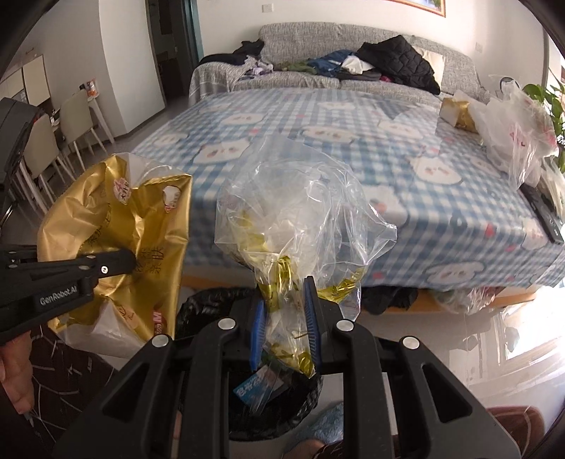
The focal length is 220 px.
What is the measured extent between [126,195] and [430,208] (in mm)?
310

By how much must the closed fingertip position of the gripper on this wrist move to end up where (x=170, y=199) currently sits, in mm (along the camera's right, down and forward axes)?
(-99, -62, 31)

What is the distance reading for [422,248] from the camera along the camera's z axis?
0.244 metres

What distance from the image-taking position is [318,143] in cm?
32.7

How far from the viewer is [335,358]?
62 millimetres

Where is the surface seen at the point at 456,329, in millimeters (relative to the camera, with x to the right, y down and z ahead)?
(553, 329, 499)

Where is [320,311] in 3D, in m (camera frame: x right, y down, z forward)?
(0.013, 0.033, 0.083)

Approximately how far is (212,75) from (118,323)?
1.377 meters

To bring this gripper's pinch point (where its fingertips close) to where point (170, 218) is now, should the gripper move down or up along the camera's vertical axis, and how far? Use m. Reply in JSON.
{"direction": "up", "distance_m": 0.046}

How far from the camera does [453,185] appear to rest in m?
0.250

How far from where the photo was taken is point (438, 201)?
0.228 metres

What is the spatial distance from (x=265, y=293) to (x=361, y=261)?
0.194ft

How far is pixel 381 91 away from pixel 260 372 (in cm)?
134.1

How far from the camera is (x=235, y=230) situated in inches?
4.63

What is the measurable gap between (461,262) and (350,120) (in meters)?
0.344

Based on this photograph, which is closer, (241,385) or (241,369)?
(241,369)

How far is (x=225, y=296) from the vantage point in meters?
0.375

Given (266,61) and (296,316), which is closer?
(296,316)

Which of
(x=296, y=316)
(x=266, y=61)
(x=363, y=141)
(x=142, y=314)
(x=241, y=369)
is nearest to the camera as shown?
(x=241, y=369)

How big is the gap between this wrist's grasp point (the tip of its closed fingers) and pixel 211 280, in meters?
0.420

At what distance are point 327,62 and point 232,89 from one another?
62.9 centimetres

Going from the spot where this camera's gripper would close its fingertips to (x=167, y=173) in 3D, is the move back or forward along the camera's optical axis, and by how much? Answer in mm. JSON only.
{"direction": "forward", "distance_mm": 31}

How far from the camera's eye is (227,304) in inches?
15.20

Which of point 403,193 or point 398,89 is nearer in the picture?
point 403,193

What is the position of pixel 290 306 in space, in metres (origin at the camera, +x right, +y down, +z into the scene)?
(0.001, 0.039, 0.105)

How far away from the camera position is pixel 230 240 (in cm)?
11.7

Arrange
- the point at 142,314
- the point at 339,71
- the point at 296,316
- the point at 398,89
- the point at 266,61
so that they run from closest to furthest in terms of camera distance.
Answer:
the point at 296,316 → the point at 142,314 → the point at 398,89 → the point at 339,71 → the point at 266,61
